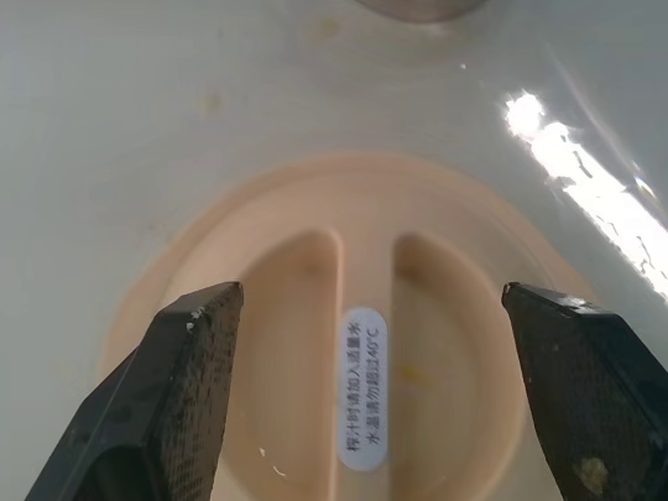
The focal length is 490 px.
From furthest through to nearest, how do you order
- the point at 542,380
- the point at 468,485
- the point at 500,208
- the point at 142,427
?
the point at 500,208
the point at 468,485
the point at 542,380
the point at 142,427

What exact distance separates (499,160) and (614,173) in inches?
1.61

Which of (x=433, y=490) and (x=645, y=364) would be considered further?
(x=433, y=490)

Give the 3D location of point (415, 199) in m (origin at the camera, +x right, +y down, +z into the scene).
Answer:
(0.023, -0.015, 0.141)

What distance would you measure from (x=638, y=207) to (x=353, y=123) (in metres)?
0.10

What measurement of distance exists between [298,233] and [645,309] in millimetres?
115

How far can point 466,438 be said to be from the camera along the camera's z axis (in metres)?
0.12

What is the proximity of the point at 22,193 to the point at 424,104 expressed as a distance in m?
0.15

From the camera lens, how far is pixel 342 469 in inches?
4.47

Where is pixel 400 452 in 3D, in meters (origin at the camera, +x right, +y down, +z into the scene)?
(0.016, 0.051, 0.121)

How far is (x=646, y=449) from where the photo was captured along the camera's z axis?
5.9 centimetres

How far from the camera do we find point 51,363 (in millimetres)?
149

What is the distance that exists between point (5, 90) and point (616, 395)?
21.8cm

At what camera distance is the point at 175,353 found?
0.222 ft

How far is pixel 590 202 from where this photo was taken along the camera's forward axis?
0.555 ft

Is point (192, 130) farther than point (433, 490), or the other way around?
point (192, 130)

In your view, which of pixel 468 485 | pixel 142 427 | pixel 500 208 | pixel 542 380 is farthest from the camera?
pixel 500 208

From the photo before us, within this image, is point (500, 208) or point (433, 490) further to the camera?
point (500, 208)

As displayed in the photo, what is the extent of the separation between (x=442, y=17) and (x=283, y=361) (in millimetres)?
146

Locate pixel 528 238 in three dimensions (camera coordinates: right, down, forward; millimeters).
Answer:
(57, -4, 145)

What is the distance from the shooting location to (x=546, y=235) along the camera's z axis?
0.539 ft

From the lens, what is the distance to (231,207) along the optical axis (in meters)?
0.14

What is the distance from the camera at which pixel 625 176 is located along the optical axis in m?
0.17
